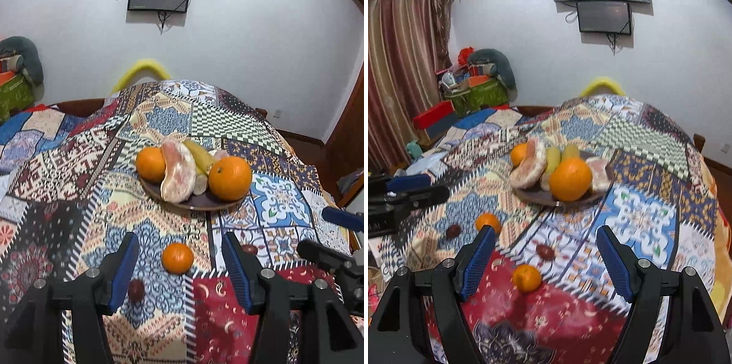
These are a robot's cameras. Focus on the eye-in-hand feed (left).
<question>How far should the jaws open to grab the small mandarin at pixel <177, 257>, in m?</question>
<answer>It measures about 0.037 m.</answer>
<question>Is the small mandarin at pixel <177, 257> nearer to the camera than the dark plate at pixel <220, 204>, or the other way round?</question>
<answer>I'd say the small mandarin.</answer>
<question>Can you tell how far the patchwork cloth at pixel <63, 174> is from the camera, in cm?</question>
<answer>Roughly 29.3 cm from the viewpoint.</answer>
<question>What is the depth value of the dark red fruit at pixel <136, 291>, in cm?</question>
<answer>Depth: 18.6 cm.</answer>
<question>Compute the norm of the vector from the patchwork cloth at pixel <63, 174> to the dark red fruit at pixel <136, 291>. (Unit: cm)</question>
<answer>They're about 23.9 cm apart.</answer>
